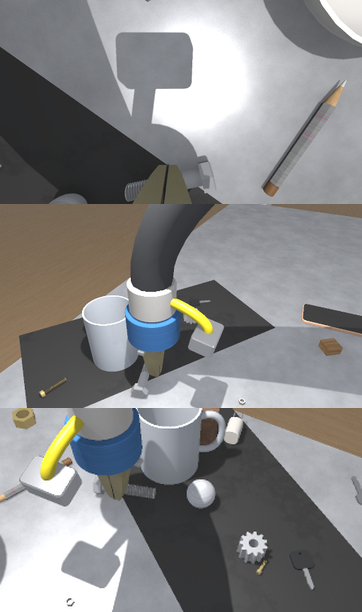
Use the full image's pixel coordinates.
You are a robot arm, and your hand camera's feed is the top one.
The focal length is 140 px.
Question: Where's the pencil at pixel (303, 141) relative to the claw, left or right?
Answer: right

